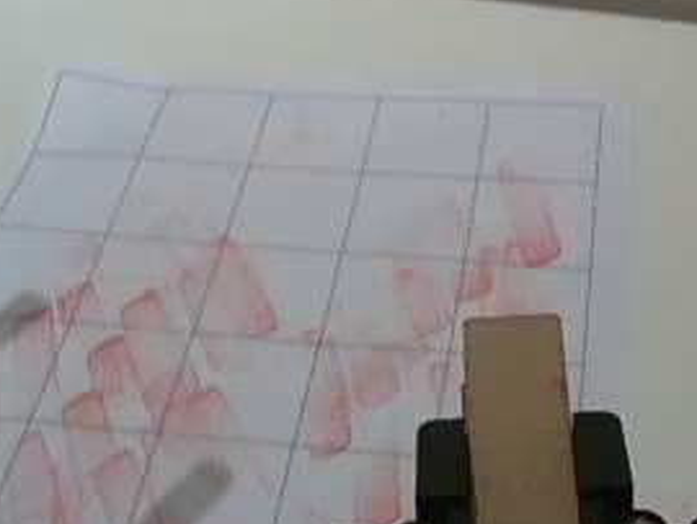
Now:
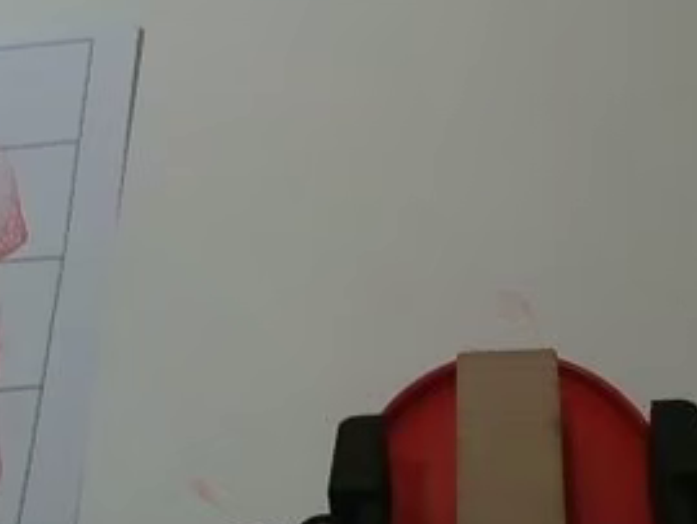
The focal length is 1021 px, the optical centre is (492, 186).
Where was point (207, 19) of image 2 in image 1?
[690, 99]
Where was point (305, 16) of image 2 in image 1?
out of view
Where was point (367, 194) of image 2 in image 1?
out of view
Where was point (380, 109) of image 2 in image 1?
out of view
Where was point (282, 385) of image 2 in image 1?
out of view
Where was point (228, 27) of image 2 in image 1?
out of view
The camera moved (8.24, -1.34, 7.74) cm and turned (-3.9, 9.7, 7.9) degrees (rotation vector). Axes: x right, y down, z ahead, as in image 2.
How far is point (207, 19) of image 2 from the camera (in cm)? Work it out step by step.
Same point in image 1: (690, 99)
Lens distortion: small
Corrected for the turn = (690, 99) rotated by (3.9, -9.7, -7.9) degrees = (498, 16)
Parallax in x = 498 - 207 = 291 px
Pixels from centre = 498 - 492 = 6 px
Depth = (focal length · move right - pixels from centre · move ahead) / parallax = (1021 · 8.24 - 6 · 7.74) / 291 = (8413.04 - 46.44) / 291 = 8366.6 / 291 = 28.8 cm
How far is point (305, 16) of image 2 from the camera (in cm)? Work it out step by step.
Same point in image 1: out of view, so can't triangulate
Depth ≈ 28.8 cm
